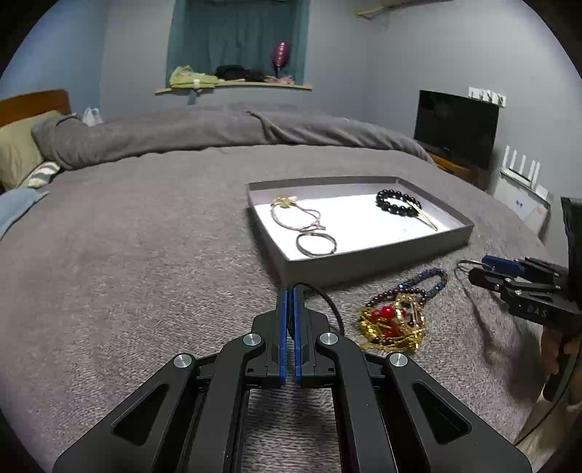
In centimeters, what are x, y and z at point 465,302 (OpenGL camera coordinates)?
(17.8, -6.4, -17.2)

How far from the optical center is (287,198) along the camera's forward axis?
0.335m

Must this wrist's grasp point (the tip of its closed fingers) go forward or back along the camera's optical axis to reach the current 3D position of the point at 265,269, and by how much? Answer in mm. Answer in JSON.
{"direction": "forward", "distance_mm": 86}

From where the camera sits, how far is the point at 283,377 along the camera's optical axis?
0.065 meters

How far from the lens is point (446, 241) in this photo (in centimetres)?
23.1

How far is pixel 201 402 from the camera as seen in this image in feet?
0.189

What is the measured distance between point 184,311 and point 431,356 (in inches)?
7.87

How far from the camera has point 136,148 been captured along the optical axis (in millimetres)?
620

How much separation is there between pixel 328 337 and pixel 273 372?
0.024m

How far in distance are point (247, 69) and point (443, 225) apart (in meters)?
2.719

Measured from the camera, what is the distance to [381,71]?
1810 millimetres

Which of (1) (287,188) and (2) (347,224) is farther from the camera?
(1) (287,188)

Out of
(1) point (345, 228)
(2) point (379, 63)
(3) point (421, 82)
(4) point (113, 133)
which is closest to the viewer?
(1) point (345, 228)

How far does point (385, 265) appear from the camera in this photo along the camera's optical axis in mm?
203

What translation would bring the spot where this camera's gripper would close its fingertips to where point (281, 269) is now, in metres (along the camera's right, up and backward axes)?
(-0.008, 0.011, -0.051)

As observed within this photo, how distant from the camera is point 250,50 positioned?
2001 millimetres

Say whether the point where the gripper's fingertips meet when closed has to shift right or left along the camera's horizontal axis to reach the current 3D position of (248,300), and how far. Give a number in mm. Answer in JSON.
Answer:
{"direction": "left", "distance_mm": 36}

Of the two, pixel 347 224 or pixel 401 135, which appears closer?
pixel 347 224

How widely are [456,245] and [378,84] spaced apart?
8.302 feet

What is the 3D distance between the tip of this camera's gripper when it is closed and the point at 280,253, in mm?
51

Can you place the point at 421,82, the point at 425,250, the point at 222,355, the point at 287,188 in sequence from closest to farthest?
the point at 222,355 < the point at 425,250 < the point at 287,188 < the point at 421,82

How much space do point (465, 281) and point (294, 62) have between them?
265.3 cm

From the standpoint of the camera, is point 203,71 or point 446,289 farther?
point 203,71

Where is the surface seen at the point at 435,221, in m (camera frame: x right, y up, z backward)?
(0.241, 0.033, -0.319)

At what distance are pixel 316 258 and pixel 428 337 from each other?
0.373ft

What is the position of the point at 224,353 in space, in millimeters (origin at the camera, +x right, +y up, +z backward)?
(-24, -40, -70)

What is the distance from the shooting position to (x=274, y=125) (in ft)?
2.339
